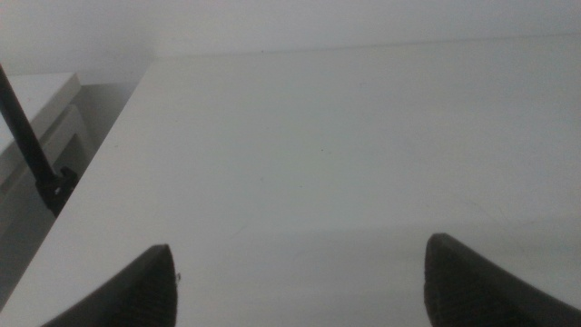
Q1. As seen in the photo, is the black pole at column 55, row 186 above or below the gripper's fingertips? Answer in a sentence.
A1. In the photo, the black pole at column 55, row 186 is above the gripper's fingertips.

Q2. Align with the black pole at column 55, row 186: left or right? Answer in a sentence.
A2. Aligning the TCP with the black pole at column 55, row 186 requires a shift to the left.

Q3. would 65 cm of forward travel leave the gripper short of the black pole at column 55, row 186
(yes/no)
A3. no

